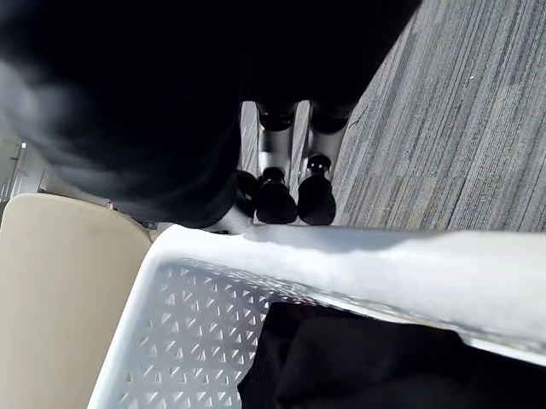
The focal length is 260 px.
* **the black garment seen at (x=367, y=367) depth from viewpoint (cm):** 14.2
* **measured depth of the spot at pixel (x=407, y=325) (cm):** 13.2
* **depth gap the spot at pixel (x=366, y=235) vs the spot at pixel (x=507, y=310) (cm):** 2.5
* **depth reading for the spot at pixel (x=490, y=222) (cm):** 49.1
* **additional distance the spot at pixel (x=478, y=158) beyond the spot at pixel (x=374, y=336) (cm):** 38.2
* **Euclidean distance the spot at pixel (x=407, y=325) to the spot at pixel (x=531, y=54) (cm):** 66.7
* **the spot at pixel (x=490, y=222) → the black garment seen at (x=367, y=367) length (cm):** 51.6
